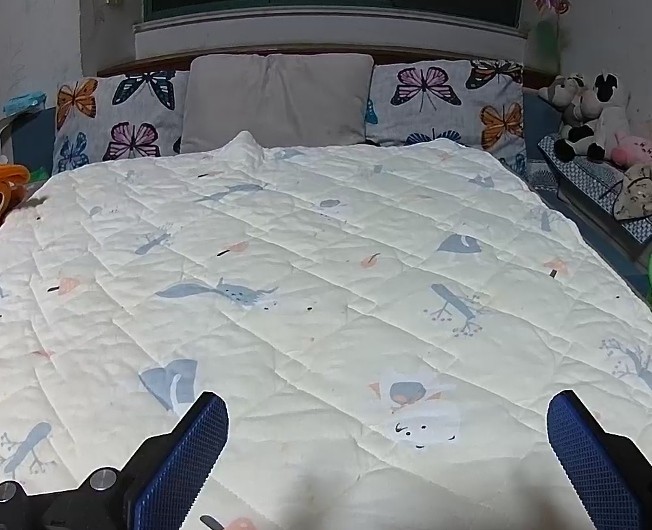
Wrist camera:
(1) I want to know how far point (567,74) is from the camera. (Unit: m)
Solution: I'd estimate 1.40 metres.
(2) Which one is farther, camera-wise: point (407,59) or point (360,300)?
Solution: Point (407,59) is the more distant one.
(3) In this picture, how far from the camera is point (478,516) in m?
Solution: I'd estimate 0.16 metres.
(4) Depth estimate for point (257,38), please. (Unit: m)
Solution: Around 1.75 metres.
